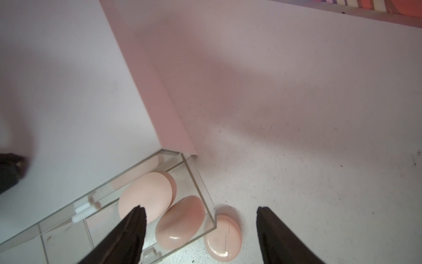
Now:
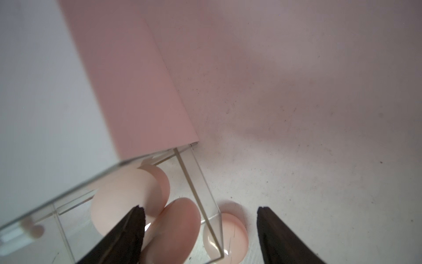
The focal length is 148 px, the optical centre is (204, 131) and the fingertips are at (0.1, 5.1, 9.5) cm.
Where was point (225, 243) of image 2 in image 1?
[222, 240]
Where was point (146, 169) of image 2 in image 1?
[161, 173]
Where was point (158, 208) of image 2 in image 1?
[166, 206]
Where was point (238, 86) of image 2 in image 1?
[227, 111]
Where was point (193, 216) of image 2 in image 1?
[198, 209]
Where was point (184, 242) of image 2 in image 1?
[190, 230]
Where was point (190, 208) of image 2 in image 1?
[195, 203]
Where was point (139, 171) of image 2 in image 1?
[157, 174]
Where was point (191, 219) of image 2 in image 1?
[197, 212]
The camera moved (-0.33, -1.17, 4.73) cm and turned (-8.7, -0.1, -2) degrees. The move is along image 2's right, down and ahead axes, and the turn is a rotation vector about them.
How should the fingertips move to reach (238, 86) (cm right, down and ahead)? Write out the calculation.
Same point in image 1: (227, 111)
Lens distortion: small
Corrected for the turn = (227, 111) rotated by (8.7, 0.1, 2) degrees = (229, 88)
Parallax in x = 229 − 238 = -9 px, too small to triangulate
Depth by eye ≈ 17.4 cm
Right of the camera ≈ 4.0 cm
Down from the camera ≈ -5.0 cm
Offset = (right, down, depth) − fingertips = (4.0, -5.0, 17.4) − (0.1, 5.1, 9.5) = (3.9, -10.1, 7.9) cm
If I closed now, would that point be between the fingertips? no
